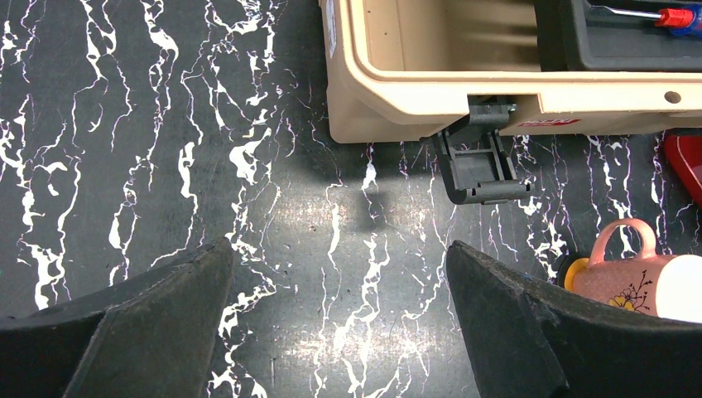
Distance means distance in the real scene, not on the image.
What's the spatial distance between point (185, 208) and point (500, 207)? A rough figure will do. Say it as you would aloud.
=> thirteen inches
How much is the distance from point (430, 60) to point (262, 77)? A rough figure will do. Say it as you would aloud.
=> seven inches
Depth reading at point (262, 77)? A rough figure will do. Say it as you would aloud.
=> fourteen inches
